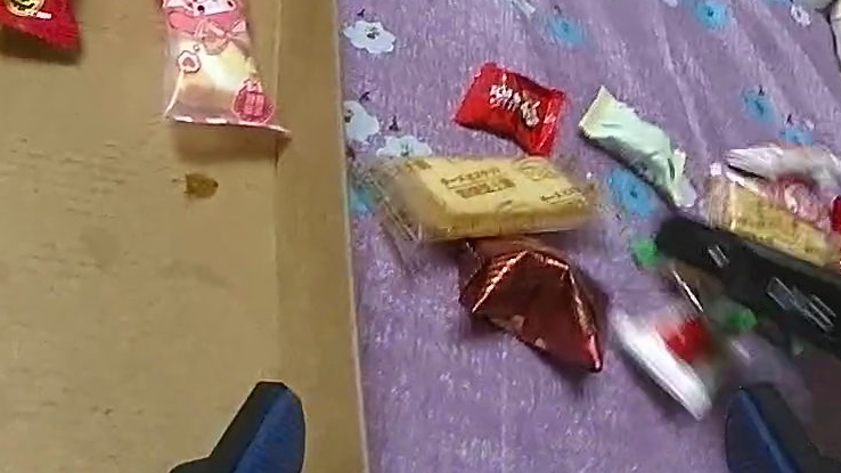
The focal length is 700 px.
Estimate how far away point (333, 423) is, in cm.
15.7
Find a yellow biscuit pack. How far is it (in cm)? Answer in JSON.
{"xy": [487, 195], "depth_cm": 23.4}
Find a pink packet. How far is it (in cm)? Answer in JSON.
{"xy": [209, 32], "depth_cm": 20.4}
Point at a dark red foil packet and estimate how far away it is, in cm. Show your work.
Pixel: (536, 298)
Edges: (456, 256), (606, 334)
Span in pixels = sqrt((606 - 456)**2 + (334 - 256)**2) = 169 px
Real span ~ 5.4 cm
Distance from the camera = focal length * real span / span in pixels = 700 * 5.4 / 169 = 22.4 cm
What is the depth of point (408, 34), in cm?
28.4
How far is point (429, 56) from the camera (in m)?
0.284
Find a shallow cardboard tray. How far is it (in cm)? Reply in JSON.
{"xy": [317, 146], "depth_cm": 19.7}
